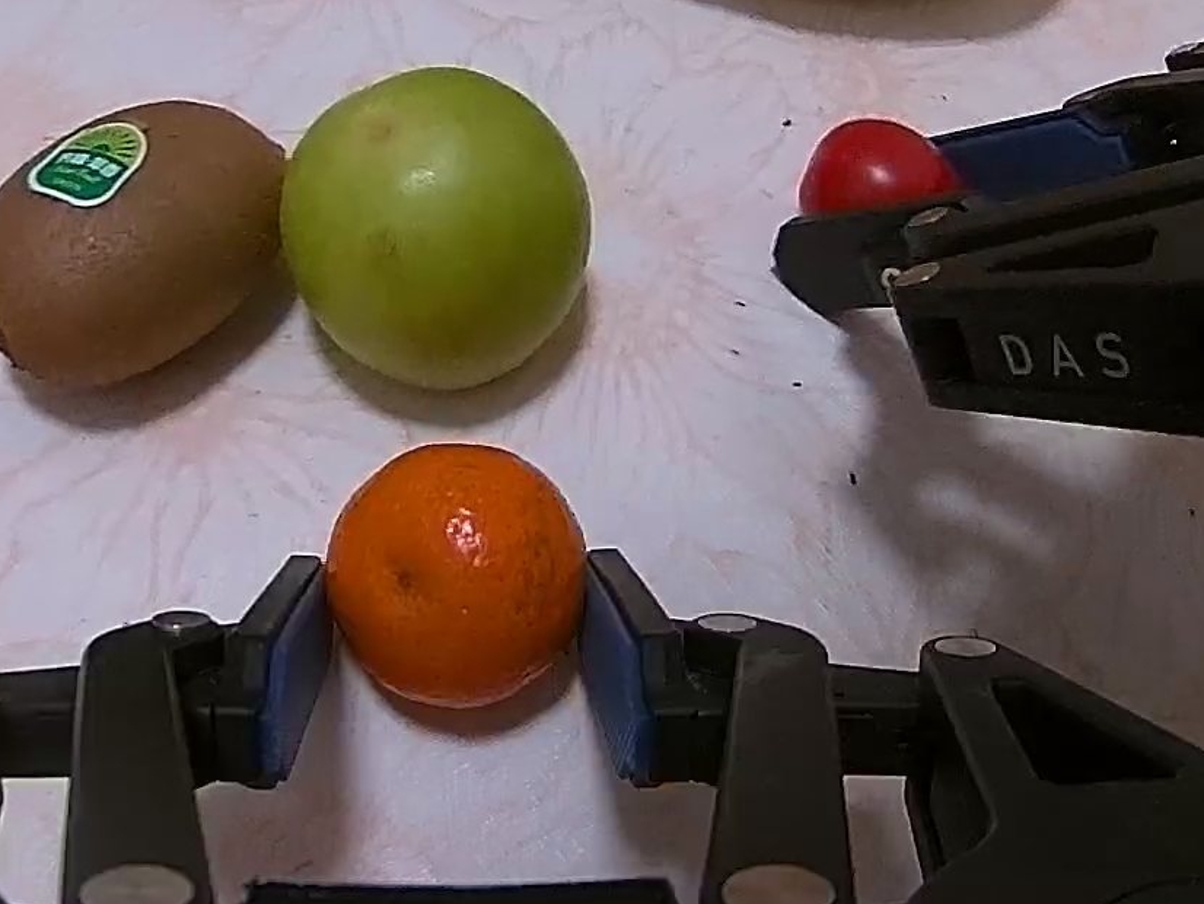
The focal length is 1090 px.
Operator: If a reach ended at the pale green small apple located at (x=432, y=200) instead of the red cherry tomato located at (x=869, y=161), which way must the arm go to fix it, left or right?
Robot: right
Operator: Looking at the front of a transparency of this image, is the red cherry tomato located at (x=869, y=161) on the right or left of the pale green small apple?
Robot: right
